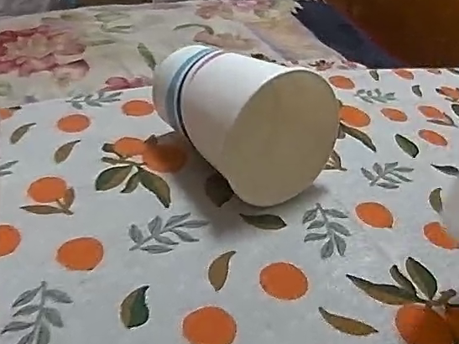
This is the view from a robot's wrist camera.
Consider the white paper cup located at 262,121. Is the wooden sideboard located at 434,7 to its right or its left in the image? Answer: right
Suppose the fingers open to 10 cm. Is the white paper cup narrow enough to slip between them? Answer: yep
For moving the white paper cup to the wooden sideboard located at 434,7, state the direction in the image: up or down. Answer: up
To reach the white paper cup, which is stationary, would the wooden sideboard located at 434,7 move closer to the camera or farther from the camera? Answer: closer
